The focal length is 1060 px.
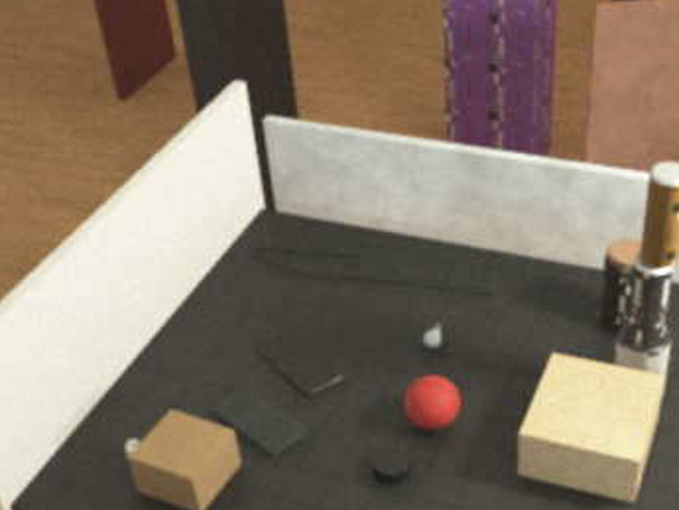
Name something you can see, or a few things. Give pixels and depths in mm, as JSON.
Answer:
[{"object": "box", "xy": [591, 426], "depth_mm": 1365}, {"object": "can", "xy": [666, 215], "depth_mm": 1309}]

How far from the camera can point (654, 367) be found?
1.449 m

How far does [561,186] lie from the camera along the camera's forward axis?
181.1 cm

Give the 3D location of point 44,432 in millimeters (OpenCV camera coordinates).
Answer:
(-408, 247, 1504)

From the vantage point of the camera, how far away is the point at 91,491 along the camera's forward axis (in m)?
1.465

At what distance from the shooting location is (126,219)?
5.270ft

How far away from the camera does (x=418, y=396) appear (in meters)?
1.465

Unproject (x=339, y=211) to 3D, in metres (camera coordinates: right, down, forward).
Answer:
(0.001, -0.082, 2.048)

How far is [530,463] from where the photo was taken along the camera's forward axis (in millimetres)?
1392

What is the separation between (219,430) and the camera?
1.442 metres

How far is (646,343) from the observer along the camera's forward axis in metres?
1.428
